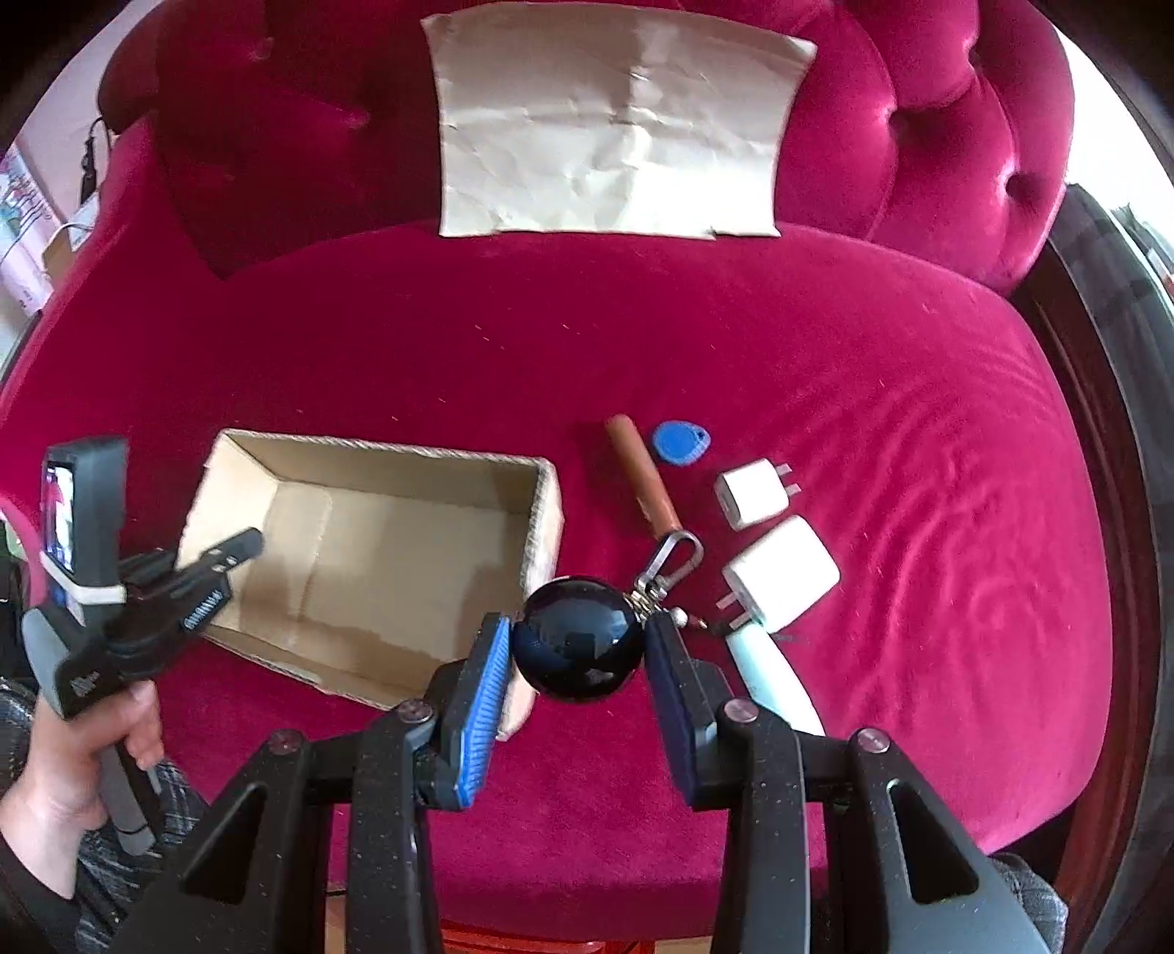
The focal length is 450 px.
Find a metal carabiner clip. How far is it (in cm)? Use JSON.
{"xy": [671, 558], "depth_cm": 24.5}
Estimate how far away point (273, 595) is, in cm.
23.7
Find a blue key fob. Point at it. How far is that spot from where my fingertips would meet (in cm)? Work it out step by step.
Where the fingertips would meet: pixel (585, 631), depth ≈ 12.9 cm
Blue key fob: pixel (683, 442), depth ≈ 26.2 cm
Forward = object depth - fingertip depth = 26.2 - 12.9 = 13.3 cm
Right of the fingertips ≈ 6.0 cm
Down from the fingertips ≈ -7.5 cm
Distance = √(forward² + right² + down²) = √(13.3² + 6.0² + (-7.5)²) = 16.4 cm
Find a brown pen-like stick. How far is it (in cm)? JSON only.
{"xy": [641, 474], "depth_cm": 24.7}
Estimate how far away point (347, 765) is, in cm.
6.2
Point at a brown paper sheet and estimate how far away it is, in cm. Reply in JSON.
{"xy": [615, 132], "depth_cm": 29.3}
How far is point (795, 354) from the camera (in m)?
0.28
